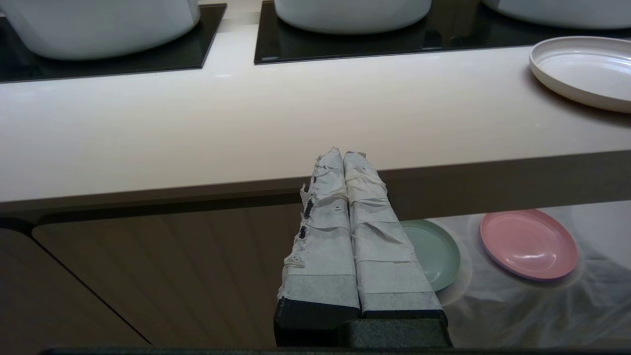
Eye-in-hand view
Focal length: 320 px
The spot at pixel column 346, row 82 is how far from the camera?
46.3 cm.
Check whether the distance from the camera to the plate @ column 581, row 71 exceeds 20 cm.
Yes.
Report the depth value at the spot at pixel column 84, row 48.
53.0 cm.
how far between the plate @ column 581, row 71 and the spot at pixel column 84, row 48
77.9 cm.
